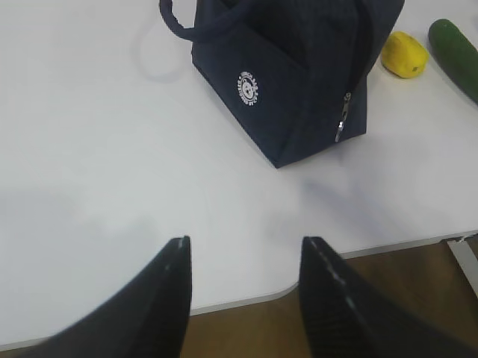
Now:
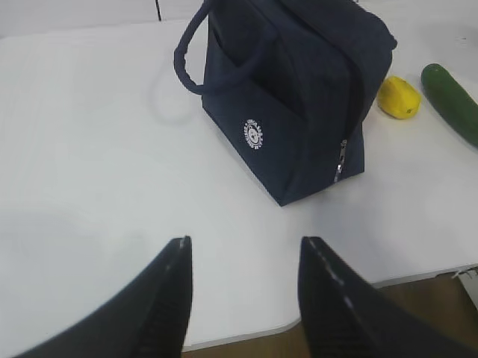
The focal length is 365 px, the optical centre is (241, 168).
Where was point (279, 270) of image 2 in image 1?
[275, 234]
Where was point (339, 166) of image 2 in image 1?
[341, 123]
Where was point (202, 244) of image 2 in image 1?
[192, 207]
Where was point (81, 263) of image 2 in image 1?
[60, 226]
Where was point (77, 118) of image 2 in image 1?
[54, 72]
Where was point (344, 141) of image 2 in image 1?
[348, 94]
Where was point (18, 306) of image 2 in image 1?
out of view
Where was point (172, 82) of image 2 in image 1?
[160, 35]
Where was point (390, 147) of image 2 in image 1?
[394, 107]
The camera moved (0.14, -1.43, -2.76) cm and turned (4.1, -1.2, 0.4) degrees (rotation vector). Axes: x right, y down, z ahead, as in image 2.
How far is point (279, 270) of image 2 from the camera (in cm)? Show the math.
Match in image 1: (275, 234)
Lens distortion: small
With the camera's turn undone = (275, 234) rotated by (-4.1, 1.2, -0.4) degrees = (284, 261)
Parallax in y = 261 - 270 = -9 px, too small to triangulate
Depth by eye ≈ 33.4 cm
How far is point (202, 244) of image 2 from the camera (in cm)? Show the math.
Match in image 1: (192, 207)
Lens distortion: small
With the camera's turn undone = (192, 207) rotated by (-4.1, 1.2, -0.4) degrees = (200, 234)
Parallax in y = 234 - 244 = -10 px
Pixels from centre = 234 - 168 = 66 px
Depth = (focal length × move down - pixels from centre × move ahead) / parallax = (365 × (-1.43) - 66 × (-2.76)) / (-10) = (-521.95 - (-182.16)) / (-10) = -339.79 / (-10) = 34.0 cm
